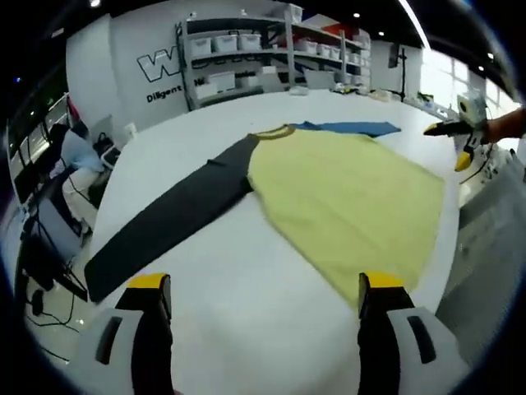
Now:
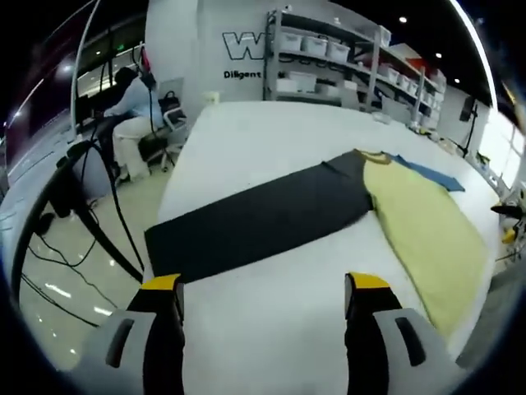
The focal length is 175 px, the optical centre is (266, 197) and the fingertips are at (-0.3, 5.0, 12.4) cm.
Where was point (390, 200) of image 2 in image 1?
[276, 173]
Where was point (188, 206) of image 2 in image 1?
[108, 235]
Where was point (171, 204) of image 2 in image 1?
[97, 238]
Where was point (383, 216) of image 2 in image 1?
[260, 194]
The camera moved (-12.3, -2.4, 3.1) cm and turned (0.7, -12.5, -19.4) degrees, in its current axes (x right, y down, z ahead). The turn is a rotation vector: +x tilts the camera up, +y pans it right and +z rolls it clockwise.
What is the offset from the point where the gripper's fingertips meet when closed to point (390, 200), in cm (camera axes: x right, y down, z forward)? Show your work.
Same point in image 1: (276, 173)
Lens distortion: too large to triangulate
Depth by eye ≈ 24.5 cm
Right of the camera ≈ 21.4 cm
Down from the camera ≈ 0.6 cm
Offset = (right, down, depth) − fingertips = (21.4, 0.6, 24.5) − (-0.3, 5.0, 12.4) = (21.7, -4.4, 12.1) cm
Is that point where the fingertips would close? no
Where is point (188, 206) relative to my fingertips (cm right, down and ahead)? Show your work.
Same point in image 1: (108, 235)
Lens distortion: too large to triangulate
Depth by eye ≈ 22.3 cm
Right of the camera ≈ -10.7 cm
Down from the camera ≈ 1.2 cm
Offset = (right, down, depth) − fingertips = (-10.7, 1.2, 22.3) − (-0.3, 5.0, 12.4) = (-10.4, -3.8, 9.9) cm
Is that point where the fingertips would close? no
